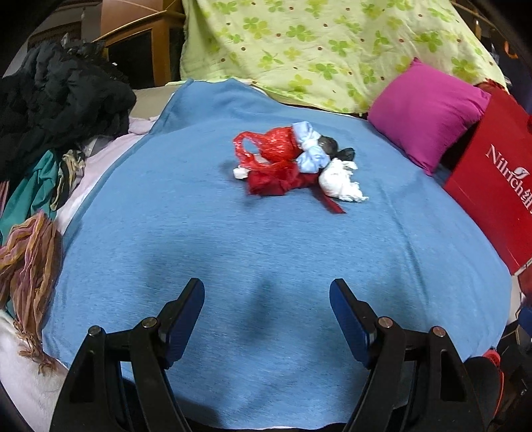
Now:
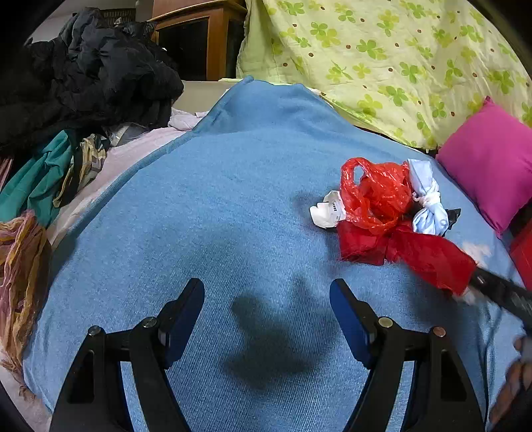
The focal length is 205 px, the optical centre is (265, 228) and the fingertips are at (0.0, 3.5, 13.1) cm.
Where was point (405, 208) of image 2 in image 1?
[290, 154]
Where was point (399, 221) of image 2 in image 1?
[288, 163]
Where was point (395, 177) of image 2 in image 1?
[276, 136]
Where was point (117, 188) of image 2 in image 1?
[99, 188]
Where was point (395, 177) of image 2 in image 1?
[275, 137]
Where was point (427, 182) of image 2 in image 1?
[303, 134]
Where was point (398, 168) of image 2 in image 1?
[283, 130]
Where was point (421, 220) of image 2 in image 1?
[300, 159]
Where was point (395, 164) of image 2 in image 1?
[279, 128]
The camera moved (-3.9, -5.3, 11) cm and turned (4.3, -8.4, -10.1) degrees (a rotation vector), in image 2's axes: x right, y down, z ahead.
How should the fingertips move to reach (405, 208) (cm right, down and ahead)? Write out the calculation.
Same point in image 1: (290, 154)
Lens distortion: too large to triangulate
Depth by eye ≈ 14.9 cm
Right of the camera ≈ 12.4 cm
Down from the camera ≈ -1.8 cm
Offset = (right, down, depth) − fingertips = (12.4, -1.8, 14.9) − (0.0, 3.5, 13.1) = (12.4, -5.3, 1.8) cm
Is that point where the fingertips would close? no
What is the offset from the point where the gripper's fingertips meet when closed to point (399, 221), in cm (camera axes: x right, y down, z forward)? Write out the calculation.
Same point in image 1: (288, 163)
Lens distortion: too large to triangulate
Depth by eye ≈ 15.3 cm
Right of the camera ≈ 11.9 cm
Down from the camera ≈ -0.6 cm
Offset = (right, down, depth) − fingertips = (11.9, -0.6, 15.3) − (0.0, 3.5, 13.1) = (11.9, -4.1, 2.2) cm
Is that point where the fingertips would close? no
